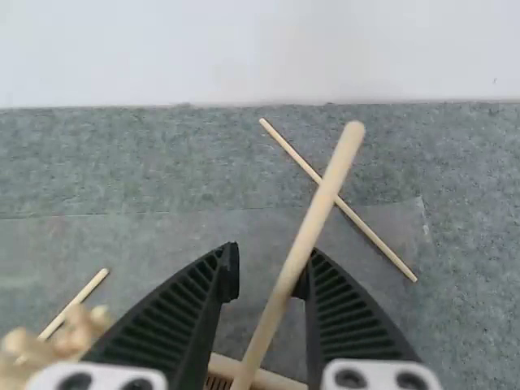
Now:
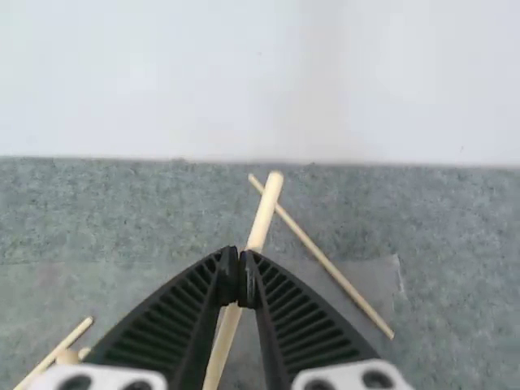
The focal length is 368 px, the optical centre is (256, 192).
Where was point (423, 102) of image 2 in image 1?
[454, 26]
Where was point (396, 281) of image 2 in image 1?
[420, 224]
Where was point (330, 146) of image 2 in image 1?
[348, 83]
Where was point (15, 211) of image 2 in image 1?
[19, 165]
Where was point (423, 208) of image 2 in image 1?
[450, 147]
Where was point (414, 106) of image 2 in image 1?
[444, 31]
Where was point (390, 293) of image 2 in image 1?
[413, 237]
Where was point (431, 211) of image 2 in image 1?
[459, 150]
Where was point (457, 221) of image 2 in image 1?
[486, 159]
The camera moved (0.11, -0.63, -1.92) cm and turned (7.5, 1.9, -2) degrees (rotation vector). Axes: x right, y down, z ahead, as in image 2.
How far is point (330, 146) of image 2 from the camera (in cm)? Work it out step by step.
In image 1: (348, 83)
Lens distortion: small
Without the rotation = (348, 83) rotated by (-7.5, -1.9, 2) degrees = (335, 137)
Shift in y = 137 - 146 = -9 px, too small to triangulate
Depth ~ 38.5 cm
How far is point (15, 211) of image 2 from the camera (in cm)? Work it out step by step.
In image 1: (19, 165)
Lens distortion: small
Without the rotation = (19, 165) rotated by (-7.5, -1.9, 2) degrees = (2, 205)
Shift in x = 2 - 15 = -13 px
Pixels from centre = 2 - 256 = -254 px
Depth = (focal length * move right - pixels from centre * move ahead) / shift = (368 * 0.11 - (-254) * (-1.92)) / (-13) = (40.48 - 487.68) / (-13) = -447.2 / (-13) = 34.4 cm
